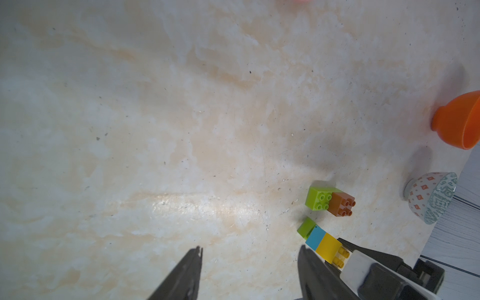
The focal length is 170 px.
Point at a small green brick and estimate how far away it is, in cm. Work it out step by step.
Position in the image: (305, 228)
Edges: (301, 236), (312, 220)
Apparent span = sqrt((312 - 301)^2 + (236 - 220)^2) = 19 px
Actual span: about 3.2 cm
Distance = focal length * actual span / apparent span = 170 * 3.2 / 19 = 28.6 cm
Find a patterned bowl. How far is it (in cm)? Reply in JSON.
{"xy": [428, 197], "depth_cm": 34.2}
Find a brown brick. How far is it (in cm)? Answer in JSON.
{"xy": [341, 203], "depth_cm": 26.2}
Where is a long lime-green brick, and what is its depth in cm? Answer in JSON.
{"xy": [319, 197], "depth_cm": 26.3}
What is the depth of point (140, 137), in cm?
16.8
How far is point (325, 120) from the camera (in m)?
0.253
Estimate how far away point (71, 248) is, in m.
0.170
